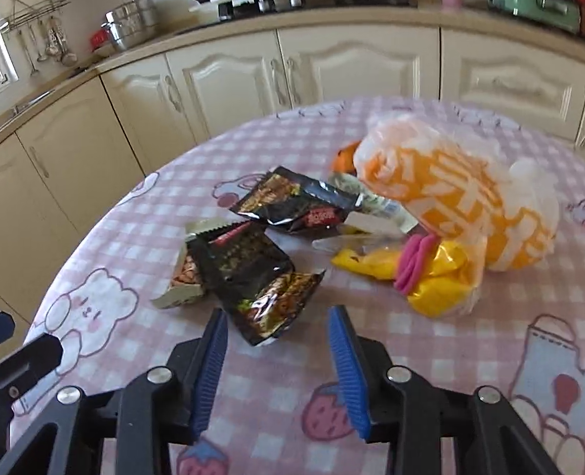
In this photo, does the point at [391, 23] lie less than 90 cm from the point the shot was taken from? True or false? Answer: True.
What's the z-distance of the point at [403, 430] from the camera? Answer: 5.7 cm.
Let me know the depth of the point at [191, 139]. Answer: 108.4 cm.
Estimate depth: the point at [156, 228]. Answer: 23.7 cm.
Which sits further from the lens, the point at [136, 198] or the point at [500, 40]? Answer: The point at [500, 40].
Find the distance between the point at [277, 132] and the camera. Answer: 31.4 cm.
